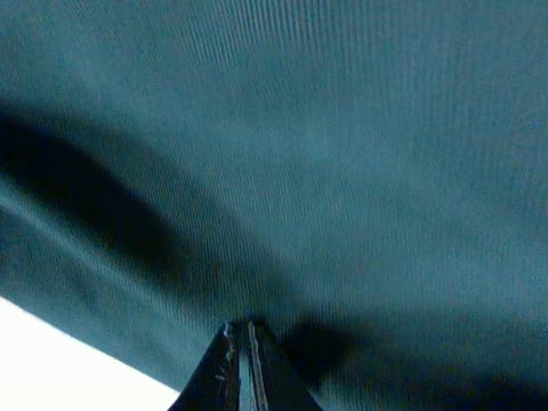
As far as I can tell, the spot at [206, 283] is 0.11m from the camera.
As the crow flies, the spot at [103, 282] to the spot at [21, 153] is 0.05m.
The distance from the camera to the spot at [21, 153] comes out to 0.11m.
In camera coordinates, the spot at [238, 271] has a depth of 0.10m.
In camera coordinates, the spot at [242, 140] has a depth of 0.09m.
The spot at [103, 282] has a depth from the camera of 0.12m.
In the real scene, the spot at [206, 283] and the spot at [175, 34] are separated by 0.07m, point to point.
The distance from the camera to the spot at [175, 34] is 0.08m.
